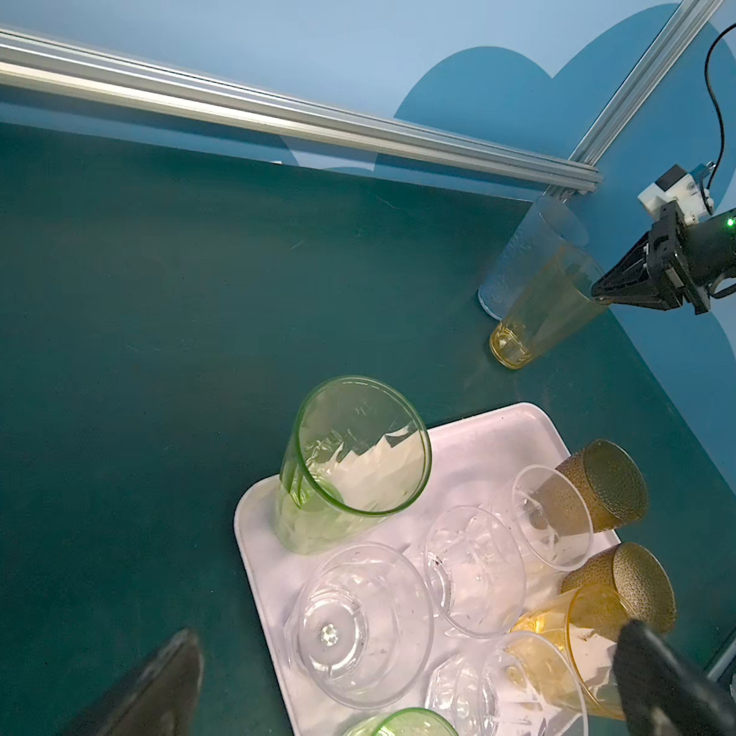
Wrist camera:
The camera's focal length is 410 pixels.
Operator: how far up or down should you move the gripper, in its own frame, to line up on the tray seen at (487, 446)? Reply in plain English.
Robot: The gripper's vertical error to the tray seen at (487, 446), expressed in its own frame, is 0.167m down.
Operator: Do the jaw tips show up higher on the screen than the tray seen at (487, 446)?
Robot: No.
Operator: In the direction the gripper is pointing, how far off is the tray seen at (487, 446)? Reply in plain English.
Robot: In the pointing direction, the distance still to close between the jaws and the tray seen at (487, 446) is 0.321m.
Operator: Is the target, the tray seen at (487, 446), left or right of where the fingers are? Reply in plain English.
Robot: With respect to the fingers, the tray seen at (487, 446) is located on the right.
